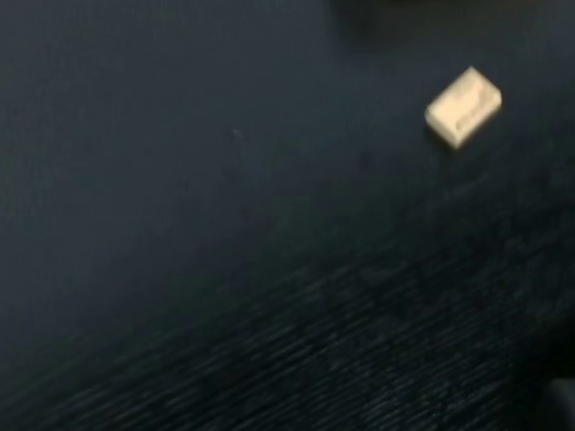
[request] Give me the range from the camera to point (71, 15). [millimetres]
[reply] 433 millimetres.
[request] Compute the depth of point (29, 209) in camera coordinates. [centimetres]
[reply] 39.6 centimetres.
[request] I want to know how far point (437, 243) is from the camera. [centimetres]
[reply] 37.8 centimetres.
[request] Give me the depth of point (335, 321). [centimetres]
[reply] 36.7 centimetres.
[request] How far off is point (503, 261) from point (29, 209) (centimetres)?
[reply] 24.6 centimetres.
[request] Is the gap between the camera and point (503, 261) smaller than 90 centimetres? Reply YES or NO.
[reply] YES.
